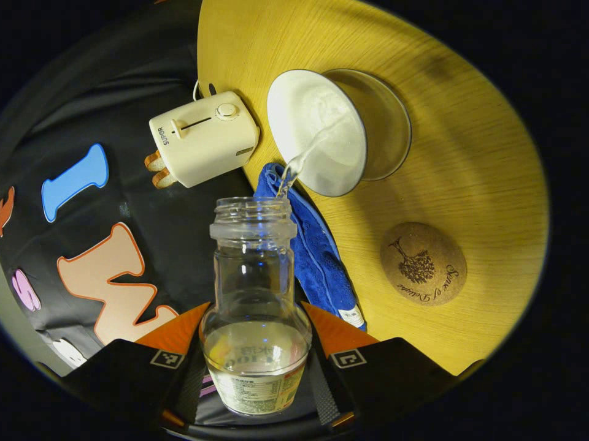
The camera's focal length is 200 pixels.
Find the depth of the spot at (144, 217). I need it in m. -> 0.336 m
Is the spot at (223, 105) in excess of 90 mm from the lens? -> Yes
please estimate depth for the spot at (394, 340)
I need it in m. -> 0.071 m
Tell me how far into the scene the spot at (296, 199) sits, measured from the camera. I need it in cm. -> 27.8 cm
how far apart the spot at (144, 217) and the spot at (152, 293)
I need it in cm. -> 19.4 cm
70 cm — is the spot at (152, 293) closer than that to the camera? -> Yes
